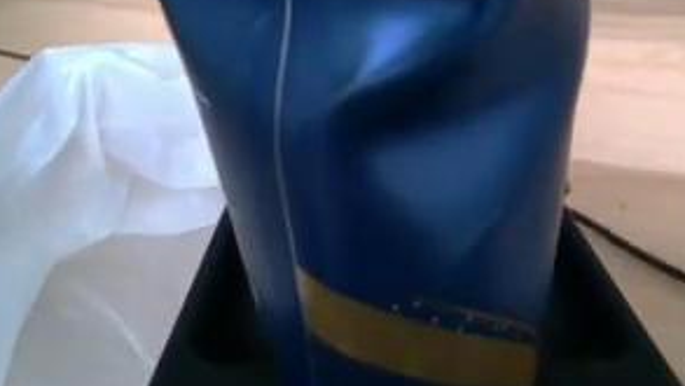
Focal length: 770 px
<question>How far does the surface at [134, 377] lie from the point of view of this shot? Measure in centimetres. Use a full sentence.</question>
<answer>Relative to the camera, the surface at [134, 377] sits at a depth of 32.2 cm.</answer>
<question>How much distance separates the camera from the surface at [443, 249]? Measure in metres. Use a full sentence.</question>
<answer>Relative to the camera, the surface at [443, 249] sits at a depth of 0.059 m.</answer>
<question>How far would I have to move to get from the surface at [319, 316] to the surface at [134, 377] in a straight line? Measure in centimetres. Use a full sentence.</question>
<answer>The segment joining the surface at [319, 316] and the surface at [134, 377] has a length of 28.1 cm.</answer>
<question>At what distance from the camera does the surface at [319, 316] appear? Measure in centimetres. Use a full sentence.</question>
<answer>In this image, the depth of the surface at [319, 316] is roughly 6.3 cm.</answer>
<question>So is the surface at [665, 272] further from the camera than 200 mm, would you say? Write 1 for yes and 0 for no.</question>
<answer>1</answer>
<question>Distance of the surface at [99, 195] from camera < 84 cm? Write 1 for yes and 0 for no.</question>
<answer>1</answer>
